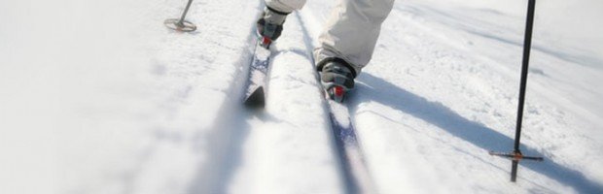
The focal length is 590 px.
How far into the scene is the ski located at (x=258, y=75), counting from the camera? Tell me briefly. About 2.70 m.
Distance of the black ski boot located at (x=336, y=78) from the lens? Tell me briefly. Around 2.68 m.
